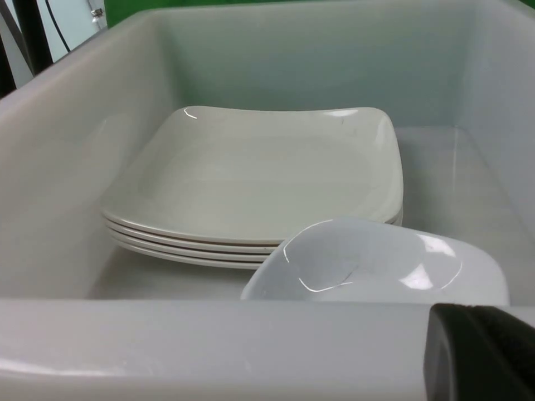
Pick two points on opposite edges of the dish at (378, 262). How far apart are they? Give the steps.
Physical size ≈ 12.2 cm
Edges: (266, 258), (498, 264)
Size in the image = √((498 - 266)² + (264 - 258)²) = 232 px
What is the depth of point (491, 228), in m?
0.411
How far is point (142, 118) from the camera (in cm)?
48.8
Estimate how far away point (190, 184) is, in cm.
45.4
